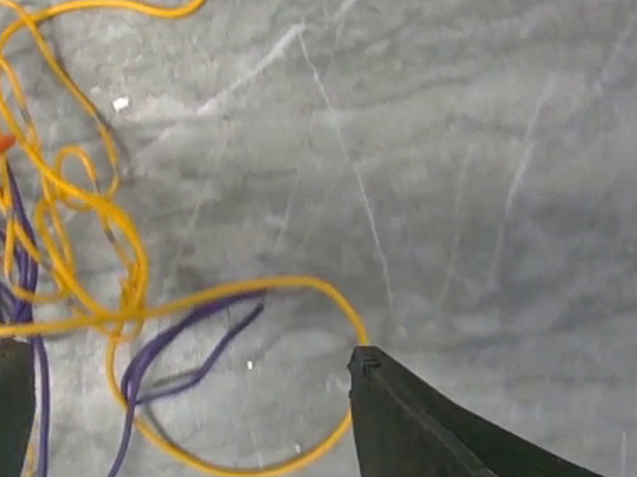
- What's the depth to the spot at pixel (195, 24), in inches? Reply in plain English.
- The spot at pixel (195, 24) is at a depth of 6.7 inches.
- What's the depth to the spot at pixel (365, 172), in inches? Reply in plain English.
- The spot at pixel (365, 172) is at a depth of 6.9 inches.
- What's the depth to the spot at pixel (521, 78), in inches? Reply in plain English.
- The spot at pixel (521, 78) is at a depth of 6.6 inches.
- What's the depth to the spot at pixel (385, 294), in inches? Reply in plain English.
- The spot at pixel (385, 294) is at a depth of 7.1 inches.
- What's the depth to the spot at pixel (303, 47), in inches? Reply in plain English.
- The spot at pixel (303, 47) is at a depth of 6.7 inches.
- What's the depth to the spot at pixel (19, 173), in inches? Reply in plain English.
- The spot at pixel (19, 173) is at a depth of 7.1 inches.
